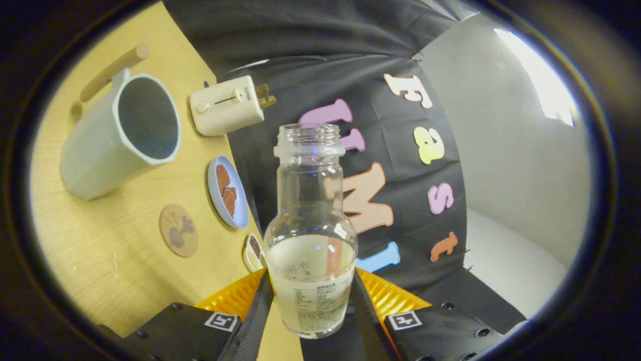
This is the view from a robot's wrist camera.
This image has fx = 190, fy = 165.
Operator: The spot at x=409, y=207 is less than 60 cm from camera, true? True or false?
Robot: false
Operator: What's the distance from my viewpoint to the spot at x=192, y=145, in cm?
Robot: 36.9 cm
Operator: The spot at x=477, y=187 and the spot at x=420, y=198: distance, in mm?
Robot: 764 mm
